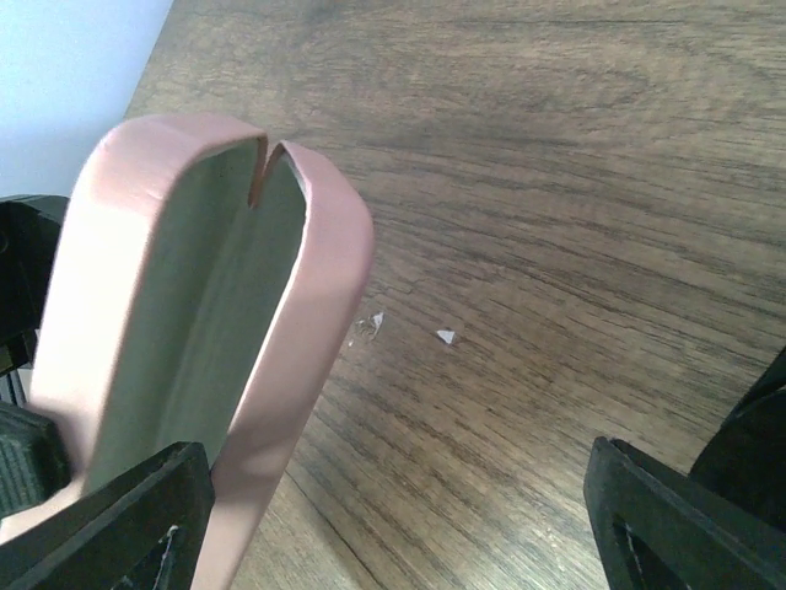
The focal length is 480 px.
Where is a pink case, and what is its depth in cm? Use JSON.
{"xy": [187, 332], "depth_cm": 10.8}
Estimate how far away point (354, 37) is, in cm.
28.2
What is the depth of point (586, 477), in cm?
9.5
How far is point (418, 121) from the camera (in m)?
0.23
